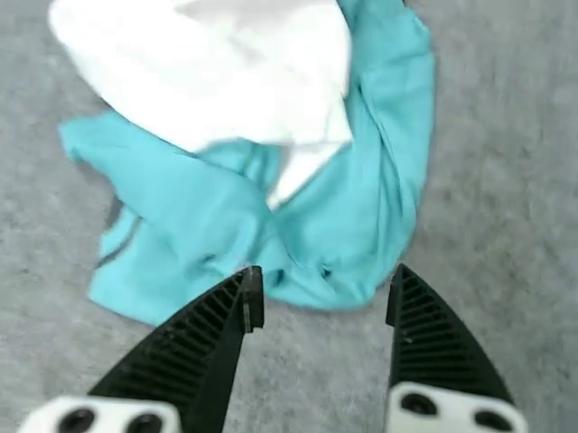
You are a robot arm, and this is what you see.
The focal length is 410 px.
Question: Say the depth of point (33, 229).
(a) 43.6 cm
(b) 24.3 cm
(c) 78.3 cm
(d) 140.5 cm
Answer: b

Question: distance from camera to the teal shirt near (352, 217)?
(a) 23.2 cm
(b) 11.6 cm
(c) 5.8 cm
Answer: a

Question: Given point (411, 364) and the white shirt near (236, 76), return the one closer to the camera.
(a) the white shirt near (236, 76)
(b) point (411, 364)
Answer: b

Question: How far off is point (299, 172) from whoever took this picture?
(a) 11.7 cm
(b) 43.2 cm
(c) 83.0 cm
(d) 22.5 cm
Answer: d

